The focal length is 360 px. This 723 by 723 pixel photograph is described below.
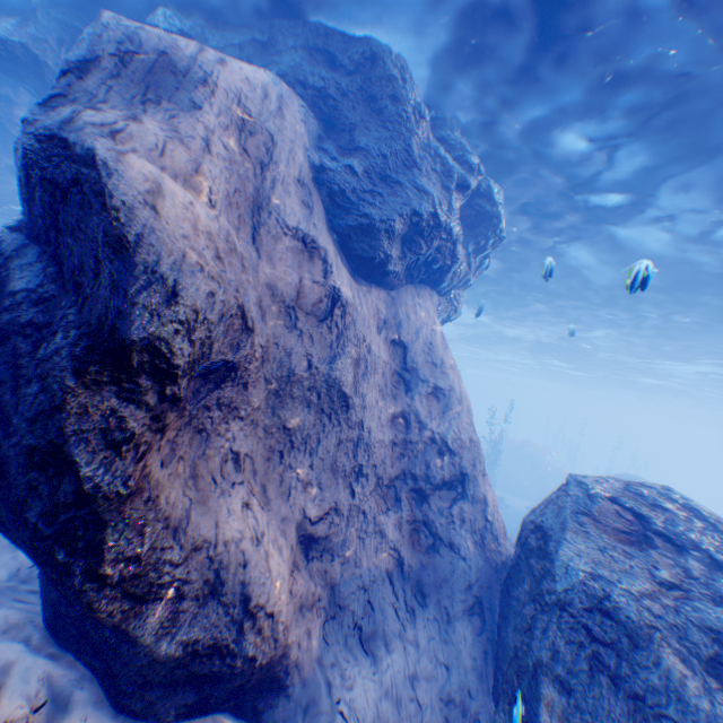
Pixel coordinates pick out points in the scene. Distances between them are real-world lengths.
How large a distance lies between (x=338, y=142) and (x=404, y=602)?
8.51 m

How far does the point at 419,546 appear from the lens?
20.7 ft

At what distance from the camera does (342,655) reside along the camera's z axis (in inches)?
183

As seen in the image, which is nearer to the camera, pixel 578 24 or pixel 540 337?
pixel 578 24

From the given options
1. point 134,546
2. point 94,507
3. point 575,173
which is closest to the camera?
point 94,507

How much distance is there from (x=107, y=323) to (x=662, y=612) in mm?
6477

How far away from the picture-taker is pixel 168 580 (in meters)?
3.01

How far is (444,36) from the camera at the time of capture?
678 cm

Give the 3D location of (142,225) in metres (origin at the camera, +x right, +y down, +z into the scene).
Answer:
(-1.60, -0.99, 2.64)

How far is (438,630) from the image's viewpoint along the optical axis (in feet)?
19.0

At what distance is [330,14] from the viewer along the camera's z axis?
22.7 feet

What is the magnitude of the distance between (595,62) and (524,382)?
59.2m

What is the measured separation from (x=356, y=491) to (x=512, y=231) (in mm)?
11465

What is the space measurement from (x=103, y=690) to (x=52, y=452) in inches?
92.3

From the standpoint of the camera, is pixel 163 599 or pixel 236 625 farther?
pixel 236 625

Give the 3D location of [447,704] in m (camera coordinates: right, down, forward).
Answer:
(1.24, 4.94, 5.21)

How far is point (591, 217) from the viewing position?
36.4 feet

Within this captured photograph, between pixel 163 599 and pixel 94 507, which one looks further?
pixel 163 599

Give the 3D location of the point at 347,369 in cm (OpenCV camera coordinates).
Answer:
(-23, 14, 585)

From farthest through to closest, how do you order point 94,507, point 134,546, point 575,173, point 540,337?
point 540,337 → point 575,173 → point 134,546 → point 94,507

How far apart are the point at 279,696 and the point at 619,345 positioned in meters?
27.5

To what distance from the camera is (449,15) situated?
6.39 metres

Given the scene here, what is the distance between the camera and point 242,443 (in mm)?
4230
